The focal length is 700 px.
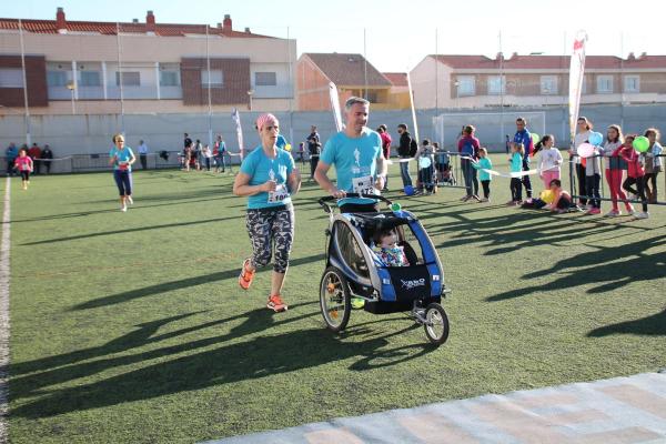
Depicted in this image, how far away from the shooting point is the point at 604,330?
19.8 feet

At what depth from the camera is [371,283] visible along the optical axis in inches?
231

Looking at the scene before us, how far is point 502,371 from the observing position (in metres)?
5.10

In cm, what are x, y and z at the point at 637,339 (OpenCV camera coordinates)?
(249, 96, 573)

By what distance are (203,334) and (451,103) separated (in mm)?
47843

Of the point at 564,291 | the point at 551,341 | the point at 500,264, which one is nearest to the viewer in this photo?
the point at 551,341

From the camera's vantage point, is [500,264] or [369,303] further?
[500,264]

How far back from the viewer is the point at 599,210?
543 inches

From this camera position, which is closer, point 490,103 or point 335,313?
point 335,313

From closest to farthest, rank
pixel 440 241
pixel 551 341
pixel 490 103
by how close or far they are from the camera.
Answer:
pixel 551 341 < pixel 440 241 < pixel 490 103

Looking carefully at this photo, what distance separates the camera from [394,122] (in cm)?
4553

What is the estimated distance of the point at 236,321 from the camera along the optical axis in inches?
268

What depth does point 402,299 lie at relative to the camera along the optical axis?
581cm

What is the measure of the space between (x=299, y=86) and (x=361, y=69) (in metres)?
5.79

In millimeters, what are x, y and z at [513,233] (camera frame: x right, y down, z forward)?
(3023, 195, 11750)

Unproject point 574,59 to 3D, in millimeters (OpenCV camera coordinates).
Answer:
(4772, -3214, 13859)

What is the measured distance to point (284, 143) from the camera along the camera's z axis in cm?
1672

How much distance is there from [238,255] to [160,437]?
6476 millimetres

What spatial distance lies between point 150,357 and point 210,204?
43.3ft

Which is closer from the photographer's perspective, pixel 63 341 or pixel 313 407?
pixel 313 407

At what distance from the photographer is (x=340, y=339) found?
6.12 meters

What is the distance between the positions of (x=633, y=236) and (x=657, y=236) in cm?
34

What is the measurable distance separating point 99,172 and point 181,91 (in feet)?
38.7
